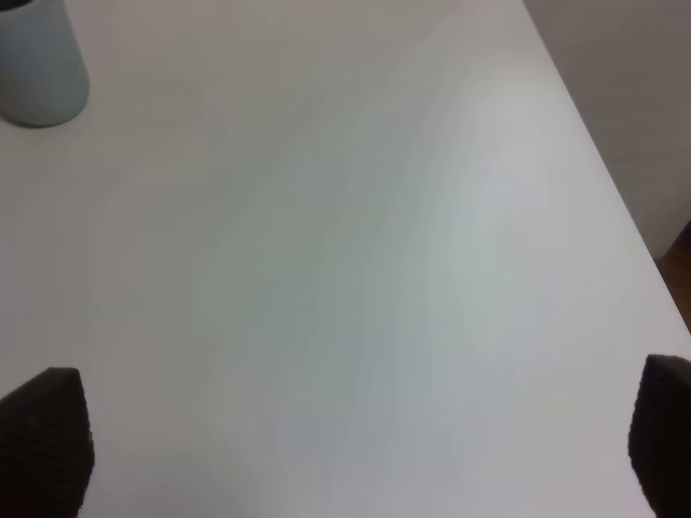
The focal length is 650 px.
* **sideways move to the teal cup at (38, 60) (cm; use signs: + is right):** -18.5
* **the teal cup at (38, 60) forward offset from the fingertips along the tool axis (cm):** 30.9
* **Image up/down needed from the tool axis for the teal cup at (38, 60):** up
